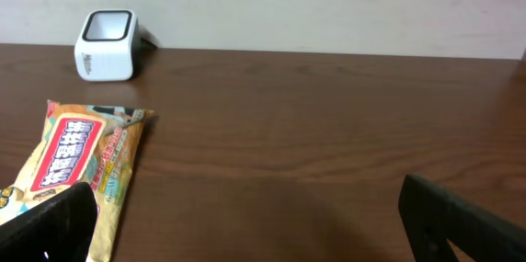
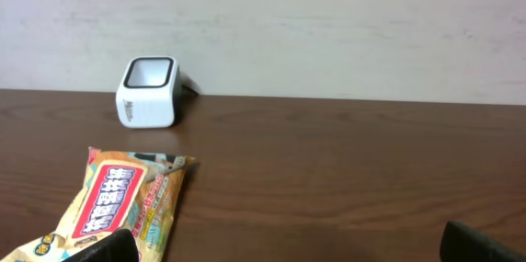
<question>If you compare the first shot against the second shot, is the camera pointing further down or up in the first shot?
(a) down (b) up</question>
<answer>a</answer>
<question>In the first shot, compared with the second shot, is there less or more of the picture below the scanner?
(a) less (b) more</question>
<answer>b</answer>
